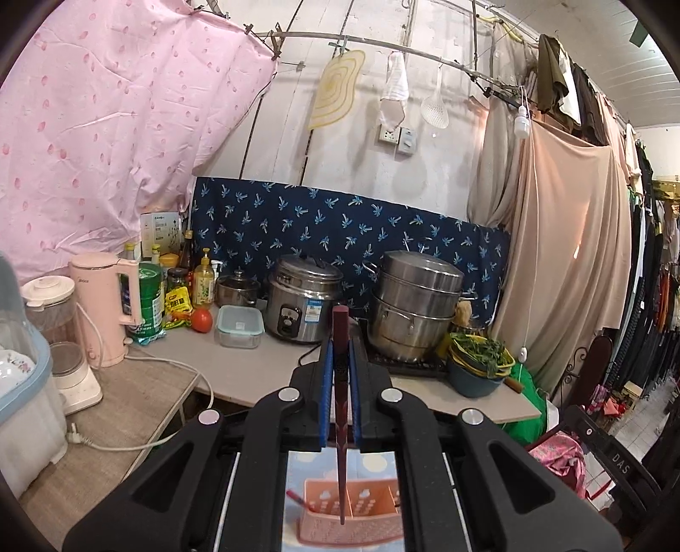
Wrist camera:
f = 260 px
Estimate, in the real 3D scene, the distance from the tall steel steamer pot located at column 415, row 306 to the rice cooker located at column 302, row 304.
About 0.340 m.
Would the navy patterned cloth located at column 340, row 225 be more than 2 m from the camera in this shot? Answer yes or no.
no
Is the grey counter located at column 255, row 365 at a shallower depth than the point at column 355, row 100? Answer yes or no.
yes
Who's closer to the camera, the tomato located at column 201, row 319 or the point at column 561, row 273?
It's the tomato located at column 201, row 319.
